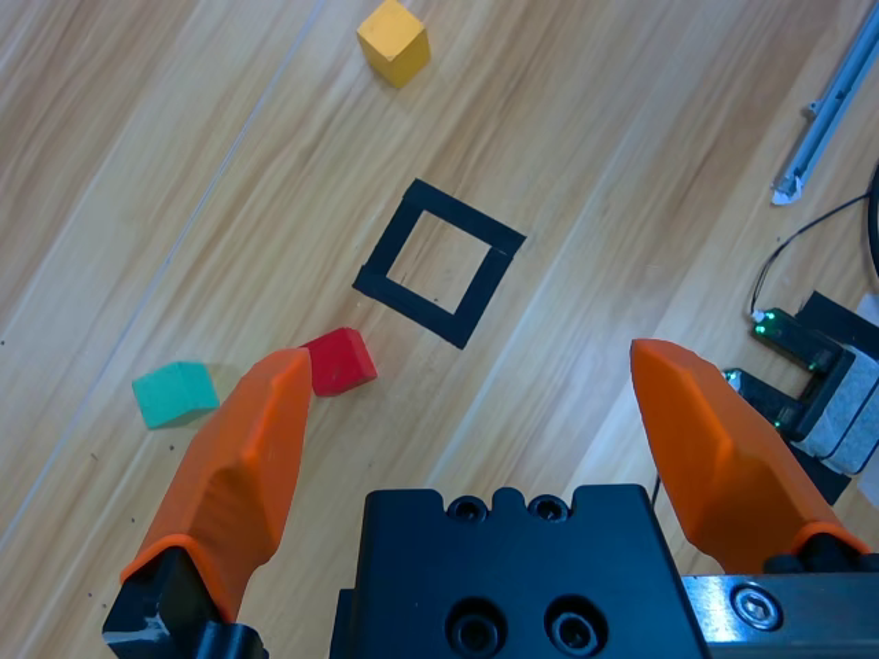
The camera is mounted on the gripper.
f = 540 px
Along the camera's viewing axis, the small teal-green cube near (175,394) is 40.3 cm out.
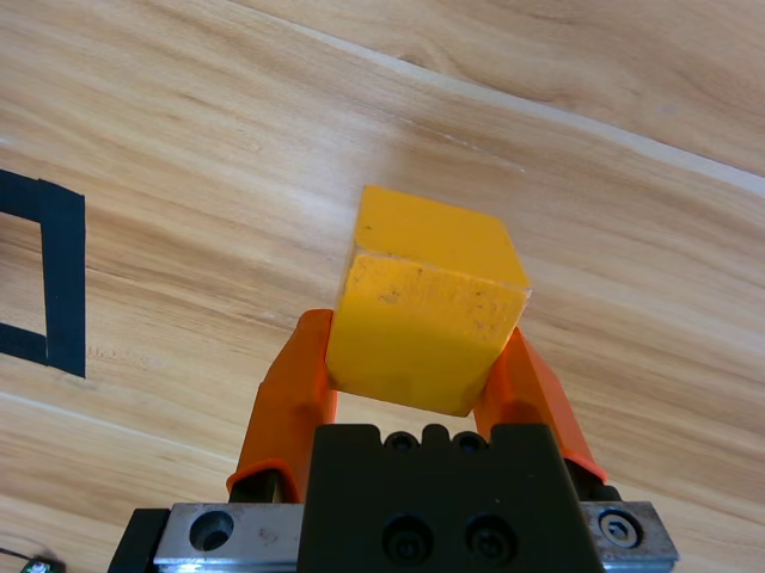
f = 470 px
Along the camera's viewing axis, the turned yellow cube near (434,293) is 10.6 cm out.
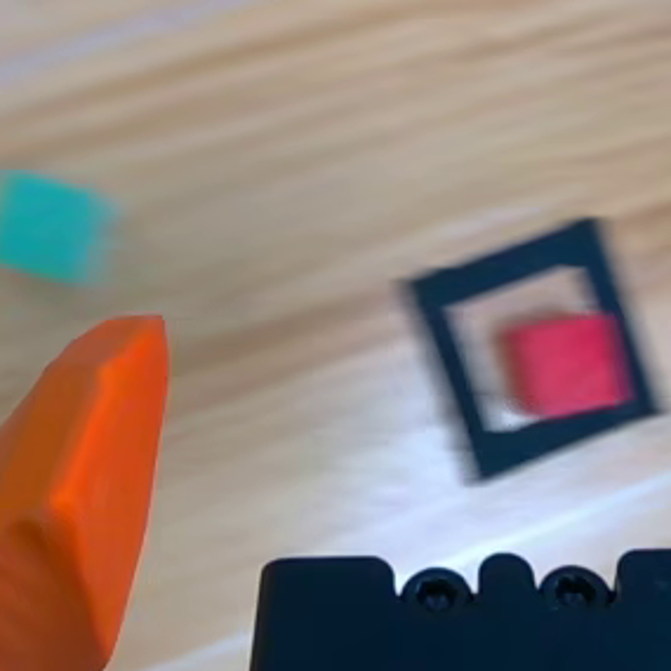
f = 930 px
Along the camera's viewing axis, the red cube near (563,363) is 42.6 cm out.
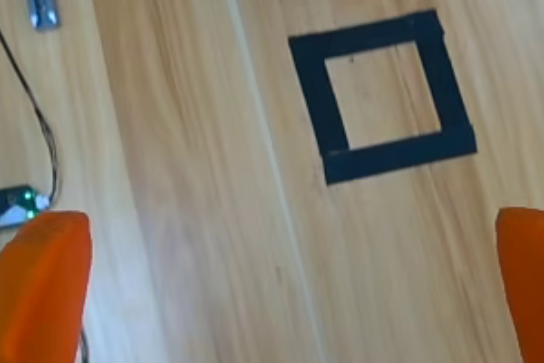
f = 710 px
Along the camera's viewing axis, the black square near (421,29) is 47.5 cm out.
